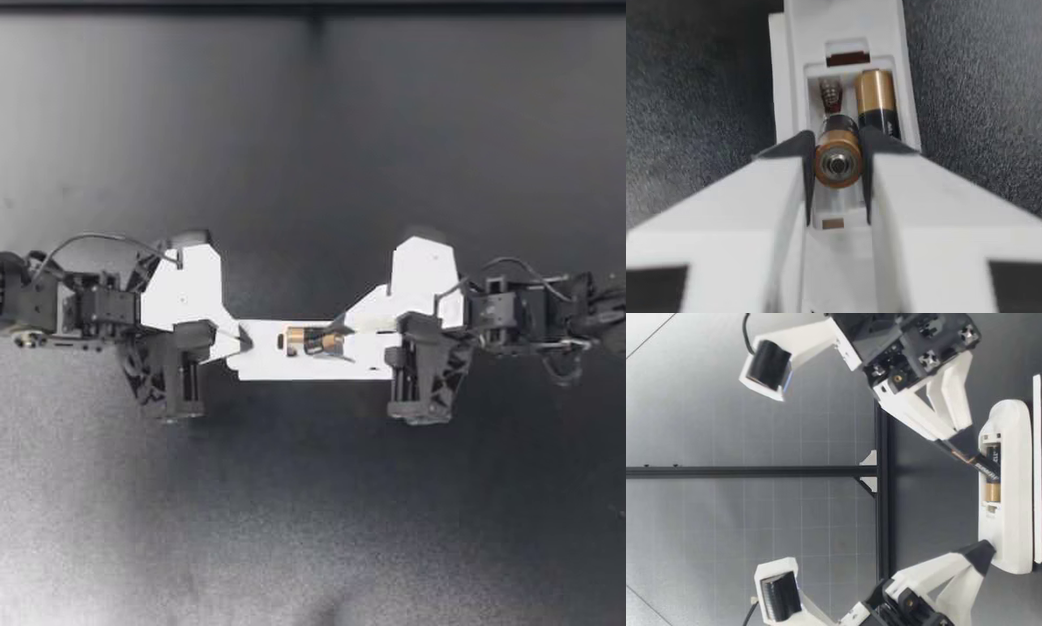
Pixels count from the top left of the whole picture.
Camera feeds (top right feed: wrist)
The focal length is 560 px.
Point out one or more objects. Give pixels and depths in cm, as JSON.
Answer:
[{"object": "battery", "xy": [839, 159], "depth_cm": 12.5}]

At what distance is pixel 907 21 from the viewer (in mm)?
231

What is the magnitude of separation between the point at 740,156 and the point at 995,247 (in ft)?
0.517

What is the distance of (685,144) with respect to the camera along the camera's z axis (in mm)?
216

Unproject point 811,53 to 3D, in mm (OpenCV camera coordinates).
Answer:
(-8, -37, 200)

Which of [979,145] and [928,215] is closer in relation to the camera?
[928,215]

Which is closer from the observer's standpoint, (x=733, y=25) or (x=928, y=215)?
(x=928, y=215)

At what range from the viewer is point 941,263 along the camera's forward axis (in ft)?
0.208

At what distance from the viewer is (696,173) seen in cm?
21.1

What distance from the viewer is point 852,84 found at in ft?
0.661

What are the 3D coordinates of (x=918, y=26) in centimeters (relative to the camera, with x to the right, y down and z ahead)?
(3.5, -5.3, 23.0)

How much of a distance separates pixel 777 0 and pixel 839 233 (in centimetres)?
11.3

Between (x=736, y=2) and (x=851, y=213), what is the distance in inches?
4.52

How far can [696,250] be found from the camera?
66 mm

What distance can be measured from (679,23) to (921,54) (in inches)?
4.06

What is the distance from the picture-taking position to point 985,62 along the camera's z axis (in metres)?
0.222

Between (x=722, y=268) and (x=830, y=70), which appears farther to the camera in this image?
(x=830, y=70)

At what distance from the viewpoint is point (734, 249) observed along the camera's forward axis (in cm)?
6.6
